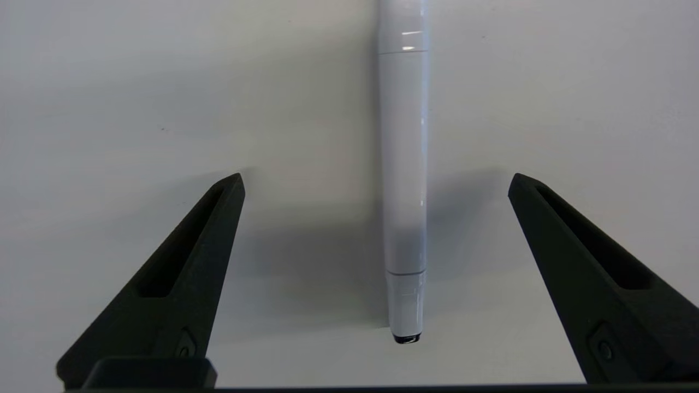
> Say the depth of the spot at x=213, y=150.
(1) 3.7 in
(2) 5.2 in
(2)
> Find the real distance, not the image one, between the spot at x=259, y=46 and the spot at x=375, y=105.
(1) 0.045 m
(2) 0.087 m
(1)
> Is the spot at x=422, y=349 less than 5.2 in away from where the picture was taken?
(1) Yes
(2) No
(2)
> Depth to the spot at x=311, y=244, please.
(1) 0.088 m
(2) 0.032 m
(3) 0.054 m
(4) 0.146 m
(4)
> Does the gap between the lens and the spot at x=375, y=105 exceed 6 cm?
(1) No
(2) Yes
(2)
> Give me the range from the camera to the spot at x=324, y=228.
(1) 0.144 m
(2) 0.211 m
(1)
